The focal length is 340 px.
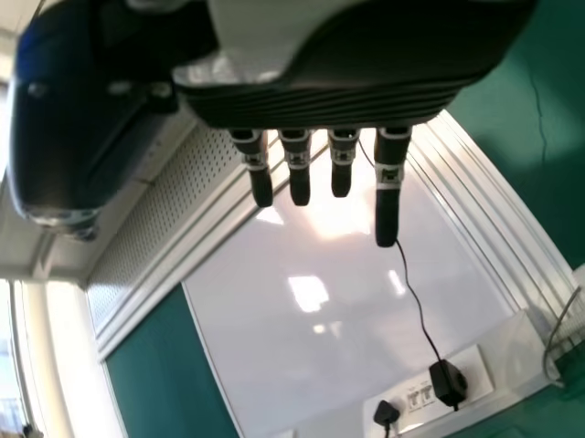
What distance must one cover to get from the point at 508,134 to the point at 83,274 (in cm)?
149.5

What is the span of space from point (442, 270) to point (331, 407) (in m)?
0.333

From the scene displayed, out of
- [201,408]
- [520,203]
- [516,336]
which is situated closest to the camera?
[516,336]

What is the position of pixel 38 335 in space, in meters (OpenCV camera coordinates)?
(-1.099, 0.477, 1.017)

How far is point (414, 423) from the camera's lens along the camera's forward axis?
416mm

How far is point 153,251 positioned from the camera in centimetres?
95.3

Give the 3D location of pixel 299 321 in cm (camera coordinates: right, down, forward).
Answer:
(-3.8, 21.5, 66.1)

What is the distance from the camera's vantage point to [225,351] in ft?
2.493

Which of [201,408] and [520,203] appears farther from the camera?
[201,408]

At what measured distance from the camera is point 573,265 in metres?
0.417

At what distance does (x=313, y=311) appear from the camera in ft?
2.125

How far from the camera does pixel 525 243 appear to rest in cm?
46.4

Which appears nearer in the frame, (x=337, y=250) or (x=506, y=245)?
(x=506, y=245)

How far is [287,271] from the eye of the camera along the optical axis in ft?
2.280

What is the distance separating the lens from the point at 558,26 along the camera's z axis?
45.0cm

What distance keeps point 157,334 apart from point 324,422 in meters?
0.604

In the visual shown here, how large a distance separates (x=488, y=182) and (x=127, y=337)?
1.139 m

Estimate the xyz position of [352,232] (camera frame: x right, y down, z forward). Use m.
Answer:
(0.063, 0.033, 0.629)

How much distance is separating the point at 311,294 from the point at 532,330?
1.314ft

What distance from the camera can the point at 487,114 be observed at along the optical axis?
20.47 inches

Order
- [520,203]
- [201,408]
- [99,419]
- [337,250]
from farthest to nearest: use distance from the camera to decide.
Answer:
[99,419] > [201,408] > [337,250] > [520,203]

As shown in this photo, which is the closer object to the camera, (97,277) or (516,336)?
(516,336)

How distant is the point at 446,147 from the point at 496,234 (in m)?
0.169
